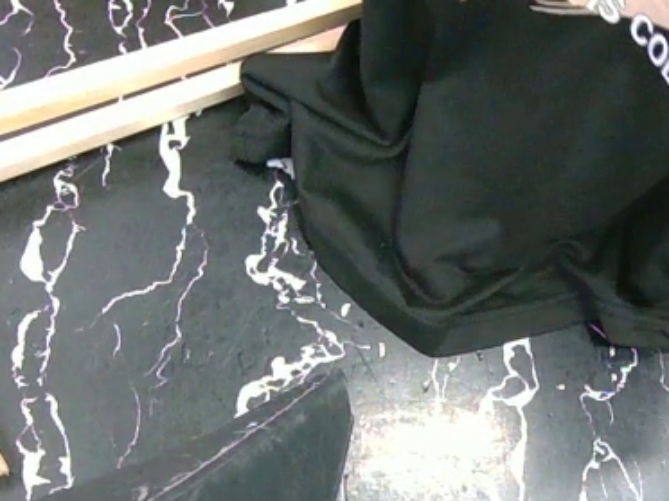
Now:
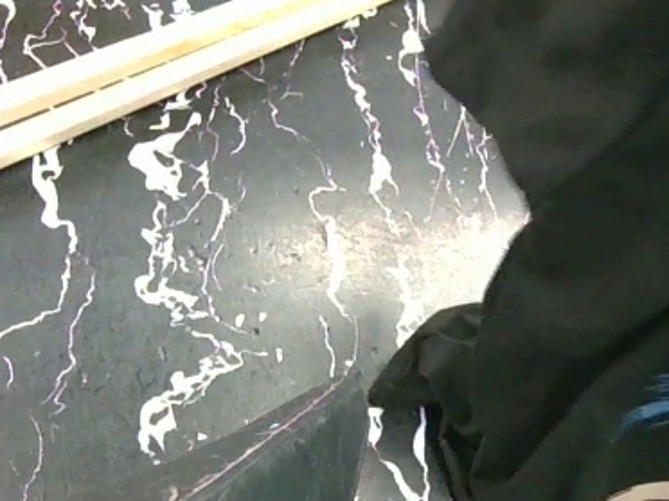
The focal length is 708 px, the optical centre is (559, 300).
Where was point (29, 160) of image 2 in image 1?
[158, 128]
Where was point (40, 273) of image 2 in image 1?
[156, 242]
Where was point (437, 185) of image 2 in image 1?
hidden
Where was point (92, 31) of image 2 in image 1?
[231, 5]
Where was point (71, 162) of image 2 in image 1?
[197, 133]
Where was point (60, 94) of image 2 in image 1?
[193, 64]
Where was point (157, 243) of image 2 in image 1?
[271, 222]
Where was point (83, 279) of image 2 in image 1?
[197, 252]
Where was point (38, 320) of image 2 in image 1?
[149, 290]
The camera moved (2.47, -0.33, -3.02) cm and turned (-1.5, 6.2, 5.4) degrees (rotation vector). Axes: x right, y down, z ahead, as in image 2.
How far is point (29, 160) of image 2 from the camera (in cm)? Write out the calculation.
Match in image 1: (158, 128)
Lens distortion: too large to triangulate
Depth ≈ 37.2 cm
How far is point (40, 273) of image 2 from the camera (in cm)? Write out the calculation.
Match in image 1: (156, 242)
Lens distortion: too large to triangulate
Depth ≈ 35.5 cm
